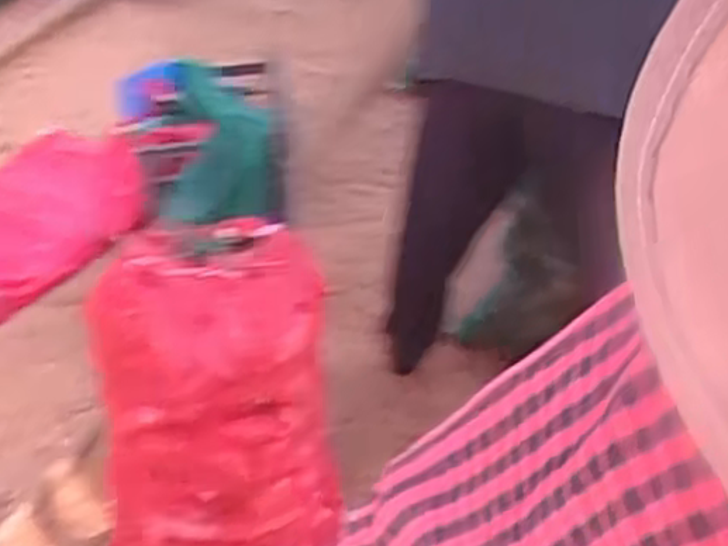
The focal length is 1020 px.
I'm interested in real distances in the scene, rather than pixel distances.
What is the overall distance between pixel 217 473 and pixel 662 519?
127.8 centimetres

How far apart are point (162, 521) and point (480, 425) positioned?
51.31 inches

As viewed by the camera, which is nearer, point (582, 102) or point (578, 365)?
point (578, 365)

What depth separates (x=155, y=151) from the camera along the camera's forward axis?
261.0 centimetres

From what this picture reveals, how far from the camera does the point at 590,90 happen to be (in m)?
1.694

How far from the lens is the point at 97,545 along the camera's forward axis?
1771 mm

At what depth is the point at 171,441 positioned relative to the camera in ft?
4.757

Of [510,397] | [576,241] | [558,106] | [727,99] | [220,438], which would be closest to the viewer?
[727,99]

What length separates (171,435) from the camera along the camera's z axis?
4.734 feet

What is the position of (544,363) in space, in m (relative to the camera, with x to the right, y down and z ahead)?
(0.061, 0.031, 0.346)

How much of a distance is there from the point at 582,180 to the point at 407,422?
0.646 meters

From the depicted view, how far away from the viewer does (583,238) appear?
1958mm

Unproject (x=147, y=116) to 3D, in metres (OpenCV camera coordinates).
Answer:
(-0.601, -0.434, 2.835)

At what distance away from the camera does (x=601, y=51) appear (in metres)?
1.620

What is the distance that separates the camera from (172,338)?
140.3 centimetres

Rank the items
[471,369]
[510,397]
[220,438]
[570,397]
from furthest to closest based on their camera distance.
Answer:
1. [471,369]
2. [220,438]
3. [510,397]
4. [570,397]

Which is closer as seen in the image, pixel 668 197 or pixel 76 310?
pixel 668 197

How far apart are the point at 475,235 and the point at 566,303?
24.4 centimetres

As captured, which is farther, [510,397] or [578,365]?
[510,397]

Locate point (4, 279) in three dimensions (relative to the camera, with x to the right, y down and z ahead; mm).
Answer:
(-924, 16, 2605)

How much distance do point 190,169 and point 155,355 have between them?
1.306m

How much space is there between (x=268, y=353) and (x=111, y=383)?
0.225 metres

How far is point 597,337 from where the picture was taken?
0.319 m
